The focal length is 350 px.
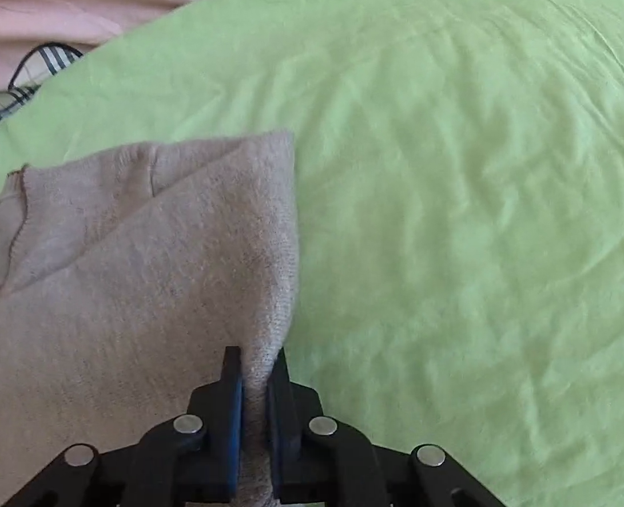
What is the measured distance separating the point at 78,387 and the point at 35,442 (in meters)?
0.04

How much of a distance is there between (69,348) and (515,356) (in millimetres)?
189

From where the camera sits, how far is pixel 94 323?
0.458 feet

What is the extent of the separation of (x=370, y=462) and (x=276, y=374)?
0.04 meters

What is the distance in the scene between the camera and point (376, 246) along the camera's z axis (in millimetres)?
141

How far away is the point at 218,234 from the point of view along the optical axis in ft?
0.47

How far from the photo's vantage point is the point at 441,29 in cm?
18.6

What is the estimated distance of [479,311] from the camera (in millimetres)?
115

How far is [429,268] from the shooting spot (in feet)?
0.42

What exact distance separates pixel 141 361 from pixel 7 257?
148 mm

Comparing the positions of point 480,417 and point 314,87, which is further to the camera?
point 314,87

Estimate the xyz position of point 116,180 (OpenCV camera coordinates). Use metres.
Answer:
(-0.108, -0.042, 0.172)

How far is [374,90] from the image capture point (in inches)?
6.90

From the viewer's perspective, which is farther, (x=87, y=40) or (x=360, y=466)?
(x=87, y=40)

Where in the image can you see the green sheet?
[484, 187]

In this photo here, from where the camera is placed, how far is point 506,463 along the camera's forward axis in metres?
0.09

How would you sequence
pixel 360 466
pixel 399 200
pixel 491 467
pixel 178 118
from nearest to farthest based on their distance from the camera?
1. pixel 360 466
2. pixel 491 467
3. pixel 399 200
4. pixel 178 118

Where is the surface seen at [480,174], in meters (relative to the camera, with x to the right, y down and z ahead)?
(0.075, -0.035, 0.140)
